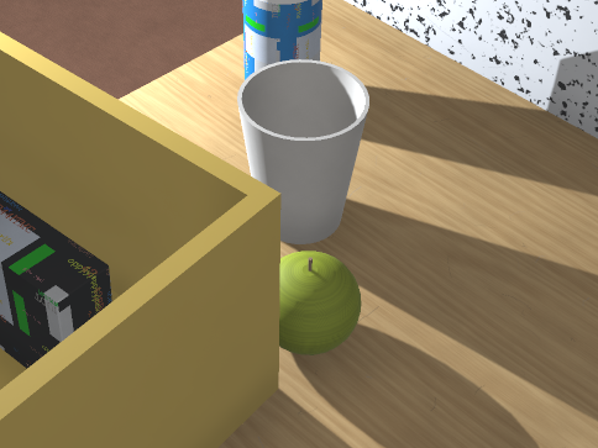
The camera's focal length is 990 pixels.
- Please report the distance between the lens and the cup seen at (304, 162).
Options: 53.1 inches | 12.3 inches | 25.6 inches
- 25.6 inches
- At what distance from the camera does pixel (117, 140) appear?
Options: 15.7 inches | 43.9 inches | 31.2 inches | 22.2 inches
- 22.2 inches
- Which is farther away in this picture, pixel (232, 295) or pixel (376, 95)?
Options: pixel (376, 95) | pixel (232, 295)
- pixel (376, 95)
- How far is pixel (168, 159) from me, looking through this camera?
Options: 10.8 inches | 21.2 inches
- 21.2 inches
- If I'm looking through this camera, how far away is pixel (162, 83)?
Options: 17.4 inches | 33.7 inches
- 33.7 inches
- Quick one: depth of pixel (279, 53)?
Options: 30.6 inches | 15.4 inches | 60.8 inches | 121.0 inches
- 30.6 inches
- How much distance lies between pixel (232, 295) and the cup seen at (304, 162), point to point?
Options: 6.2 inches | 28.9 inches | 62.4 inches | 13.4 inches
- 6.2 inches
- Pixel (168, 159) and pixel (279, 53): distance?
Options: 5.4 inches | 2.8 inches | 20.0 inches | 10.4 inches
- 10.4 inches
